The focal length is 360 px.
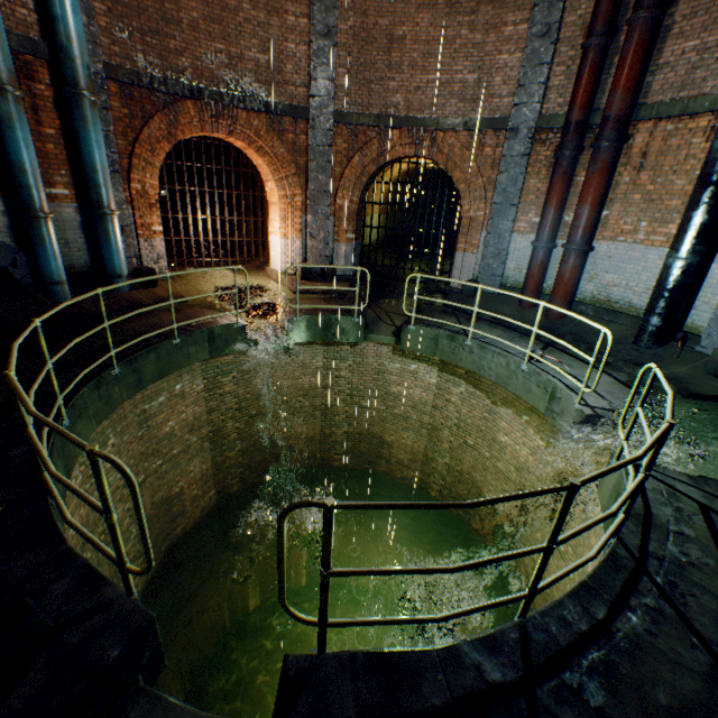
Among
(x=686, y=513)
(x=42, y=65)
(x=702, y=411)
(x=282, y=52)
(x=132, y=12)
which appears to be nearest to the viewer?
(x=686, y=513)

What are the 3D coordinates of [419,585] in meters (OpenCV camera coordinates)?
(1.96, 7.40, 11.75)

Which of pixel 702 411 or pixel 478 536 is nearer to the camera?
pixel 702 411

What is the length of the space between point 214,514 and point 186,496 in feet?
4.91

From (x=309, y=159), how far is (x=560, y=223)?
7.13 meters

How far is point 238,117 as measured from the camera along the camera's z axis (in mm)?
9438

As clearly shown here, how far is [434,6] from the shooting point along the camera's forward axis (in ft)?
30.1

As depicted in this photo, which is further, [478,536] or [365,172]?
[365,172]

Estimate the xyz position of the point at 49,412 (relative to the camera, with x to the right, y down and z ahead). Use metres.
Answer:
(-3.78, 0.65, 4.39)

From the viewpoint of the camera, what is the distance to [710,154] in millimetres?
6355

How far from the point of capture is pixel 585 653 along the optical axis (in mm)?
2381

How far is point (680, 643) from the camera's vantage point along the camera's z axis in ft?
8.15

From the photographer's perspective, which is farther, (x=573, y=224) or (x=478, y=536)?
(x=478, y=536)

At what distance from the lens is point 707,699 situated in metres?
2.20

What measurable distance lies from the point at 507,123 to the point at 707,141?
166 inches

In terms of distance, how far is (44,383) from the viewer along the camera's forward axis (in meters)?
5.01

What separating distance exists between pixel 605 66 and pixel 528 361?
694cm

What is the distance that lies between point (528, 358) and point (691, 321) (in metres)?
3.46

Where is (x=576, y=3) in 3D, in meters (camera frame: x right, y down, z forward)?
(4.87, -7.96, 8.05)

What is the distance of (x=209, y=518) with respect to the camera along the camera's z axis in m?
9.52

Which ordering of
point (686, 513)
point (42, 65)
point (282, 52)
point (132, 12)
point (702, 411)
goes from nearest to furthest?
point (686, 513)
point (702, 411)
point (42, 65)
point (132, 12)
point (282, 52)

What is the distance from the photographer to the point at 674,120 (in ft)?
23.7

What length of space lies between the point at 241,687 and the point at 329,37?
1851 centimetres
